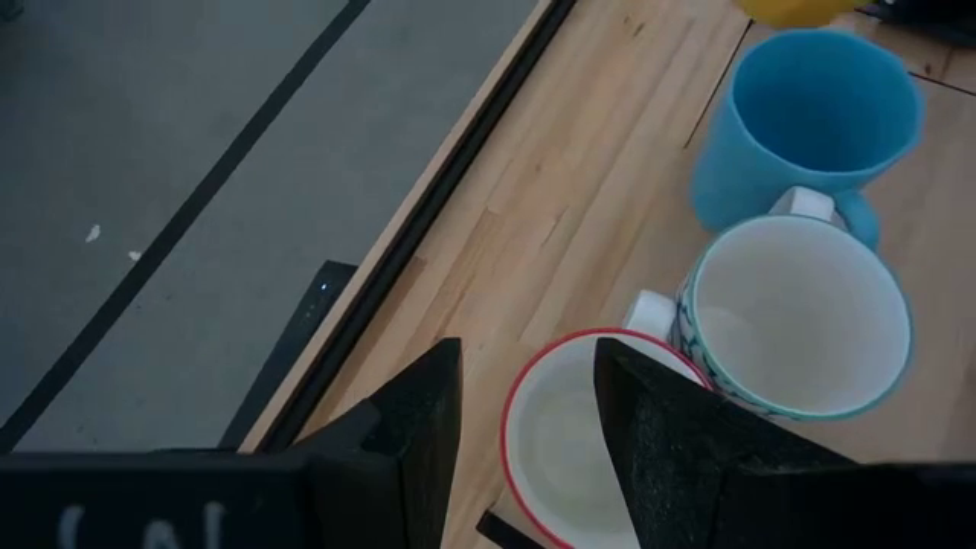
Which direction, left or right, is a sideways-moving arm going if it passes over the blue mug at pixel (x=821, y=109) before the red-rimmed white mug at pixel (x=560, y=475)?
left
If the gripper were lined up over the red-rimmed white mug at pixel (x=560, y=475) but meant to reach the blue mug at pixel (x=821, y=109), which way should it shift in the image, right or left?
right
